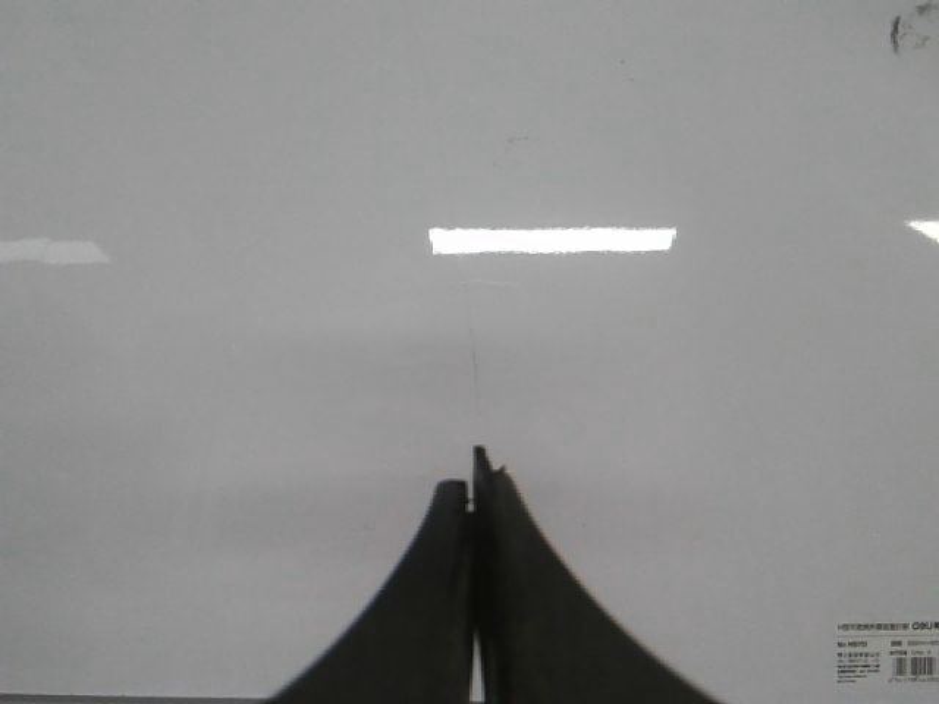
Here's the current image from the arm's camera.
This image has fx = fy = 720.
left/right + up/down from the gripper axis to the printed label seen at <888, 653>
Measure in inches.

Move 6.9 in right and 6.5 in down.

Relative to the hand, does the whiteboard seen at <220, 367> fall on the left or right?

Going by the photo, left.

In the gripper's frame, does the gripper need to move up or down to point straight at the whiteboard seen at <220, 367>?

Move down.

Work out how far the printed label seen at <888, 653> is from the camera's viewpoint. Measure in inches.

It's 12.2 in away.

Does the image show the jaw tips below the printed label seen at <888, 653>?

No.

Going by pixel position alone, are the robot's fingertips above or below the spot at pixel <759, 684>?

In the image, the robot's fingertips are above the spot at pixel <759, 684>.

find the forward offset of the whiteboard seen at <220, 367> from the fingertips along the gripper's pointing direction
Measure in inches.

Close to 7.5 in.

